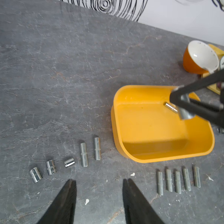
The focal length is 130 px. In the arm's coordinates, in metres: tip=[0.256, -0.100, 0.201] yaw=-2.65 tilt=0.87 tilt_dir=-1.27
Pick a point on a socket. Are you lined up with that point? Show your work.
Socket: pixel (186, 113)
Spot straight below the gripper: (78, 172)
Gap right in the picture ≈ 0.136 m
Gap up in the picture ≈ 0.078 m
Picture right, in the arm's axes = (cos(yaw), sin(yaw)) = (cos(-2.65), sin(-2.65)) = (-0.882, -0.472)
Picture up, in the arm's axes = (-sin(yaw), cos(yaw)) = (0.472, -0.882)
Move = gap right × picture right + gap up × picture up = 0.136 × (-0.882, -0.472) + 0.078 × (0.472, -0.882) = (-0.083, -0.133) m
Goal = tip + move = (0.256, -0.100) + (-0.083, -0.133) = (0.173, -0.233) m
Length of the move = √((-0.083)² + (-0.133)²) = 0.157 m
Lined up (within 0.02 m)? 0.157 ≥ 0.02, so no
